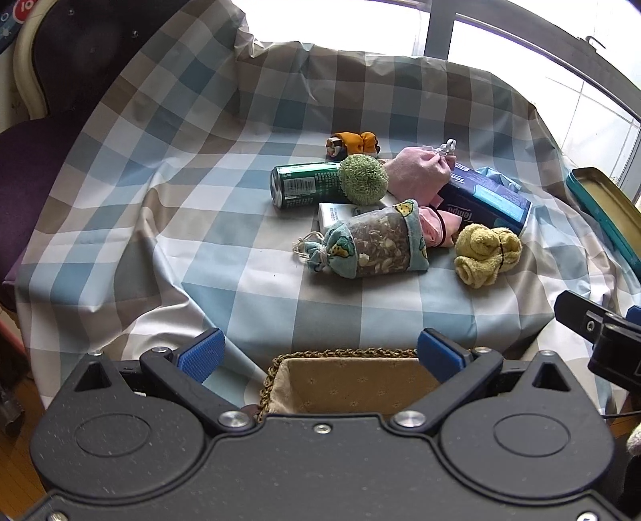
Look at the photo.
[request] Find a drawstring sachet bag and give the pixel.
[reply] (371, 249)
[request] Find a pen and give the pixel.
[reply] not in frame
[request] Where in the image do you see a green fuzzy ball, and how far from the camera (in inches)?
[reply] (363, 178), 12.9 inches
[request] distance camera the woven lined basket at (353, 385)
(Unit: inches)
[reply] 10.2 inches
